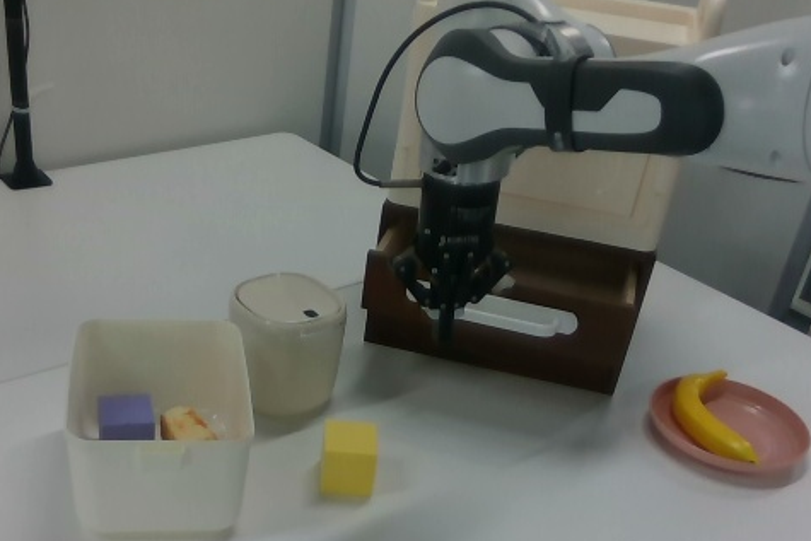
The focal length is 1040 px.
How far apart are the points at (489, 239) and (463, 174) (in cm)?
9.5
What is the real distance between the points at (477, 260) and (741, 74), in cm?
38.6
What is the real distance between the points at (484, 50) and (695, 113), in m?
0.175
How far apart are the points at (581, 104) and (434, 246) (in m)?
0.299
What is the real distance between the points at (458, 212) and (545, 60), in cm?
23.2
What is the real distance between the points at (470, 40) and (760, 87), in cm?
22.2
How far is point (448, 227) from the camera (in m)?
0.981
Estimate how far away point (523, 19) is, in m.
0.863
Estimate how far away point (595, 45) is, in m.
0.840
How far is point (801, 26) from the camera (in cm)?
66.6
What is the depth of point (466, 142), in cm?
80.8
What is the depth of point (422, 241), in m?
1.007
